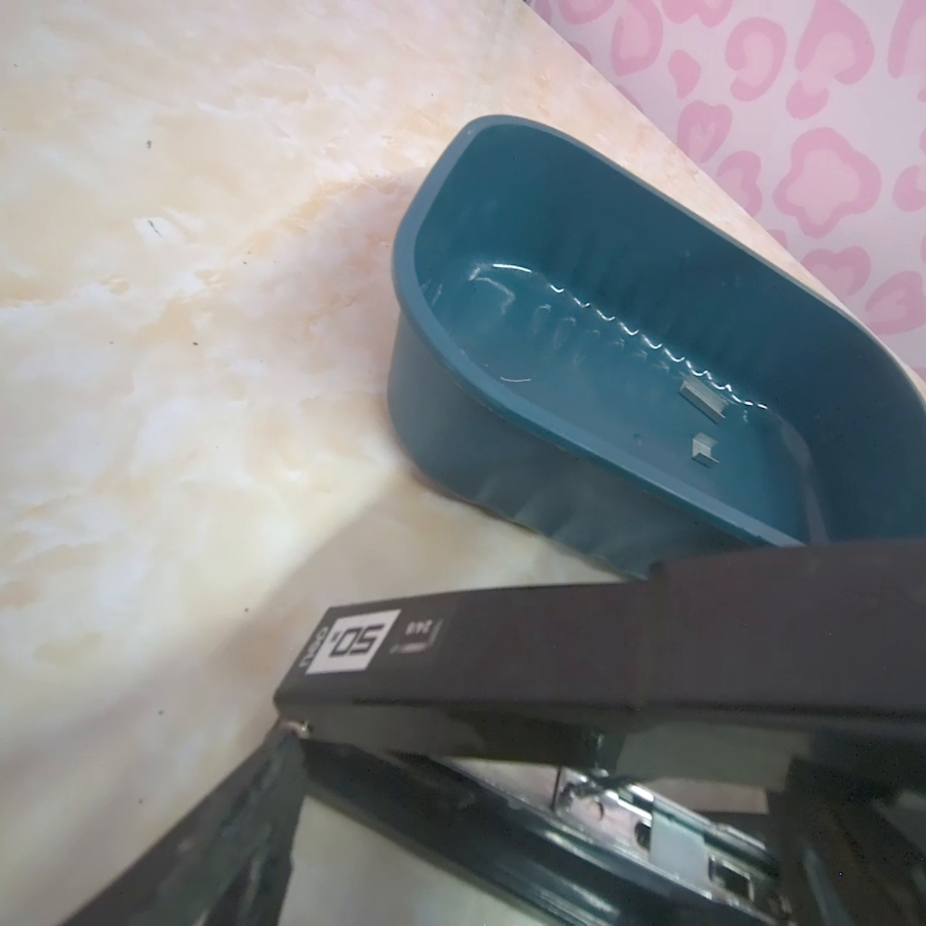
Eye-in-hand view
Before approaching the blue bin at pixel (577, 297), how far must I move horizontally and vertically to be lined up? Answer in a sentence.
Answer: Go 3 centimeters to the right and 4 centimeters up.
Would the gripper still be short of the blue bin at pixel (577, 297) after advancing 50 centimeters in the direction it points? Answer yes or no.
Answer: no
